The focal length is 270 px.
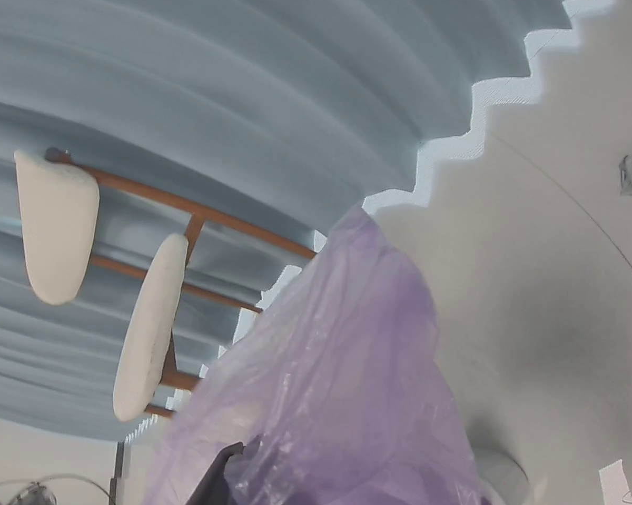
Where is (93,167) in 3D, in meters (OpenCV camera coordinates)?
(-0.437, -0.199, 0.440)

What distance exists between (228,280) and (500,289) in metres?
0.733

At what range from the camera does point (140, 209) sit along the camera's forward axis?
639mm

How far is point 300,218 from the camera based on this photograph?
25.62 inches

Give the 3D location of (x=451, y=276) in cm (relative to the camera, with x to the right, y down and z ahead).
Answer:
(25.9, 3.7, 50.7)

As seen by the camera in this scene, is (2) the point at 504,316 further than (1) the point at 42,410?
No

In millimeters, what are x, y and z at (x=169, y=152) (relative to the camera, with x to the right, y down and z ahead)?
(-263, -199, 461)

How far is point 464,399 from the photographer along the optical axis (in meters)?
0.389

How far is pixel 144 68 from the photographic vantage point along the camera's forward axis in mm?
408

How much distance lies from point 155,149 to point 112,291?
20.54 inches

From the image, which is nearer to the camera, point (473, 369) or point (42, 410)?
point (473, 369)

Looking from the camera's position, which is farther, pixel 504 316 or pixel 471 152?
pixel 471 152

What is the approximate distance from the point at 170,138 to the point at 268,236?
319 millimetres

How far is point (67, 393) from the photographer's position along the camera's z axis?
1078 millimetres

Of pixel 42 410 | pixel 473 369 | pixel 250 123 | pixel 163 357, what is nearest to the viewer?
pixel 163 357

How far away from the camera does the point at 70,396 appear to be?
111.4 cm

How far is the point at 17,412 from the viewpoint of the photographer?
116.9 centimetres

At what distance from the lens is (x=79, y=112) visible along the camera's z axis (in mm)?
352

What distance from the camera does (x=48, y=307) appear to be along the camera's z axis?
2.040 feet

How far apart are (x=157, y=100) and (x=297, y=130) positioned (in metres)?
0.274

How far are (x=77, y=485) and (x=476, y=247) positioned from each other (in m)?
4.079

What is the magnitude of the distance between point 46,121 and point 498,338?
37.22 inches

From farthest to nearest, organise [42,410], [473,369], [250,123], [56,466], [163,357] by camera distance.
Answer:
[56,466], [42,410], [250,123], [473,369], [163,357]
